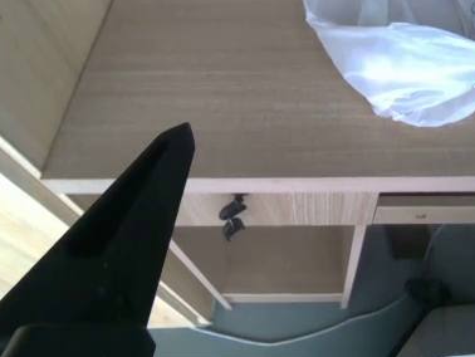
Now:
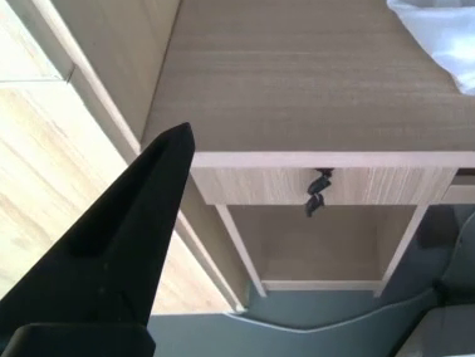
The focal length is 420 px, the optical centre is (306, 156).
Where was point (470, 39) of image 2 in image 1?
[379, 60]
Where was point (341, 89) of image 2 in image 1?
[255, 111]
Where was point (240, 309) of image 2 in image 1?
[204, 323]
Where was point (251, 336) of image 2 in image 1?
[215, 350]
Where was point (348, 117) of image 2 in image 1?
[259, 141]
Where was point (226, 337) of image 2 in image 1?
[190, 351]
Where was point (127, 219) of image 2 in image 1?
on the gripper
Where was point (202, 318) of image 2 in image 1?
[168, 332]
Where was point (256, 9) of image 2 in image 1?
[180, 27]
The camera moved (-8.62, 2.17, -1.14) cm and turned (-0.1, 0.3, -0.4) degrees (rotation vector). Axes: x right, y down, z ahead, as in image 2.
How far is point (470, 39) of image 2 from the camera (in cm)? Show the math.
Match in image 1: (379, 60)
Lens distortion: small
Corrected for the turn = (379, 60) rotated by (0.1, -0.3, 0.4) degrees = (377, 60)
Parallax in x = 377 - 470 = -93 px
Pixels from centre = 377 - 306 = 71 px
Depth = (focal length · move right - pixels from centre · move ahead) / parallax = (420 · (-8.62) - 71 · (-1.14)) / (-93) = (-3620.4 - (-80.94)) / (-93) = -3539.46 / (-93) = 38.1 cm
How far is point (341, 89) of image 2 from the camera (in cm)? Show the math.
Match in image 1: (255, 111)
Lens distortion: small
Corrected for the turn = (255, 111) rotated by (0.1, -0.3, 0.4) degrees = (253, 110)
Parallax in x = 253 - 341 = -88 px
Pixels from centre = 253 - 306 = -53 px
Depth = (focal length · move right - pixels from centre · move ahead) / parallax = (420 · (-8.62) - (-53) · (-1.14)) / (-88) = (-3620.4 - 60.42) / (-88) = -3680.82 / (-88) = 41.8 cm
